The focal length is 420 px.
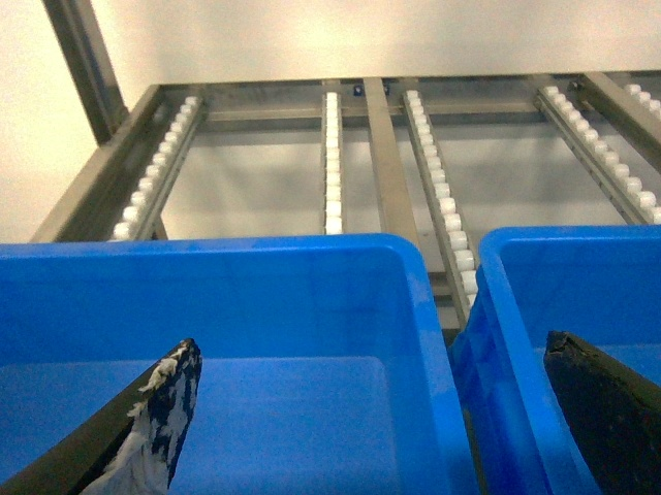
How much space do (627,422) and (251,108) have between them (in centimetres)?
89.6

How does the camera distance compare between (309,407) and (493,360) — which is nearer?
(493,360)

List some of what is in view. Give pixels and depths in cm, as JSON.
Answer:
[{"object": "blue crate", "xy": [258, 258], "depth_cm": 31.6}]

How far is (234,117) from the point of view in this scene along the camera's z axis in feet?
2.842

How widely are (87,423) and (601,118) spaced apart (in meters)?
1.003

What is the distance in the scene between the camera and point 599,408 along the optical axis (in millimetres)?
84

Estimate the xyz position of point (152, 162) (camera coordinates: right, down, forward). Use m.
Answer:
(-0.347, -0.180, 0.769)

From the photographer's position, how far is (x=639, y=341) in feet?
1.378

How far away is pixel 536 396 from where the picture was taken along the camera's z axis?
23.2 centimetres

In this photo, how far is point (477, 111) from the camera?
87.1 centimetres

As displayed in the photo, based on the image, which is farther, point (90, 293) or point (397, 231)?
point (397, 231)

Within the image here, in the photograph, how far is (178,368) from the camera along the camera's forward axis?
86 mm

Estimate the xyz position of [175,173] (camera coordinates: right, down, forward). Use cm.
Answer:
(-29.4, -15.4, 74.3)

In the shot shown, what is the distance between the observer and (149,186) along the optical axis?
2.209 ft

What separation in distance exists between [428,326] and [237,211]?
0.848m

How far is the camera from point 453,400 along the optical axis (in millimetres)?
234

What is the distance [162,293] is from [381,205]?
319 millimetres

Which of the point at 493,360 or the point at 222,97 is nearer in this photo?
the point at 493,360
